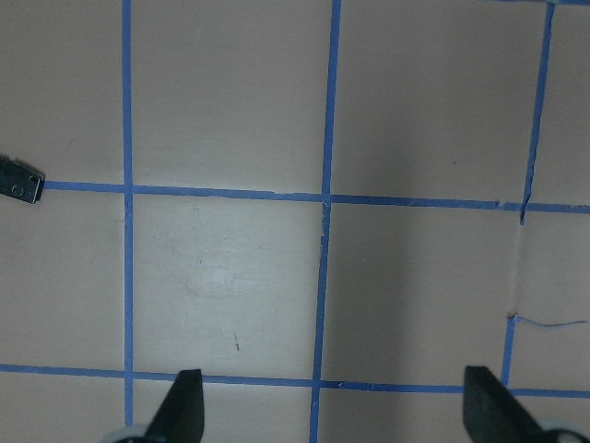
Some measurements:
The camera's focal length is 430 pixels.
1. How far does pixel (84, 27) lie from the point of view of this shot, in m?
Approximately 0.491m.
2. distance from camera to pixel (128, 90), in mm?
I'd estimate 501mm.
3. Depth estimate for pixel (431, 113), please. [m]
0.502m, roughly.
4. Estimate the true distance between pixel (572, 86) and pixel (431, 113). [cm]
Around 16.6cm, point to point.
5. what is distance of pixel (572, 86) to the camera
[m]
Depth: 0.497m.
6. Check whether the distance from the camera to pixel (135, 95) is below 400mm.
No
